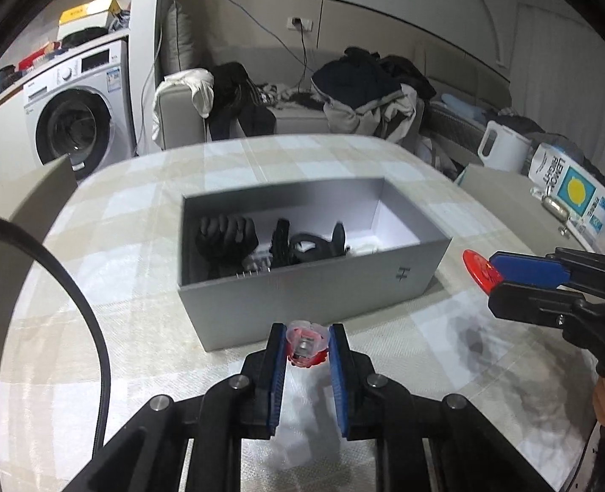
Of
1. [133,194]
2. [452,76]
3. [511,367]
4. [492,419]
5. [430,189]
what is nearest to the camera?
[492,419]

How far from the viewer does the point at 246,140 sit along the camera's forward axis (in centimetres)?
48.5

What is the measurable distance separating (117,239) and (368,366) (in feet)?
0.91

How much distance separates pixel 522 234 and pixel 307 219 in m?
0.35

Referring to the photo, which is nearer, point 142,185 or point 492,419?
point 492,419

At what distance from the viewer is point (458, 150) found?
1.61 m

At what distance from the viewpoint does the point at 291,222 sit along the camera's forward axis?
232 millimetres

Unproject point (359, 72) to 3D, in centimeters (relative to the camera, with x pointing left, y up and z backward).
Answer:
(-28.0, 89.0, -109.7)

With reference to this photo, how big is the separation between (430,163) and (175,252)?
165.8 cm

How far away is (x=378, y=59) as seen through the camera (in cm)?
117.8

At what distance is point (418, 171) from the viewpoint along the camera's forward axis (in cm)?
43.7

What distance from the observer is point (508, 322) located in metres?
0.19

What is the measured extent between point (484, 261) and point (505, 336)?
12.4cm

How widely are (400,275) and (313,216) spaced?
99 millimetres

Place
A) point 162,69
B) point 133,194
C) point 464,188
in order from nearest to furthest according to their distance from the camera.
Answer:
1. point 133,194
2. point 464,188
3. point 162,69

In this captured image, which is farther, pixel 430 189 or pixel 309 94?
pixel 309 94

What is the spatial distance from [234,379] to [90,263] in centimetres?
23.8

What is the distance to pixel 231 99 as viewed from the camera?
1.02m

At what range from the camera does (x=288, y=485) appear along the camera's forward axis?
0.09 metres

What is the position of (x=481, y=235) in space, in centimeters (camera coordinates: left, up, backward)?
(-24.5, 2.0, -29.8)

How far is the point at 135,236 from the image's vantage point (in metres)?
0.24

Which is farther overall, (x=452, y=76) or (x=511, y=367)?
(x=452, y=76)

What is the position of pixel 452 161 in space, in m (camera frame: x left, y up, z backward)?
(-1.134, 0.666, -1.686)
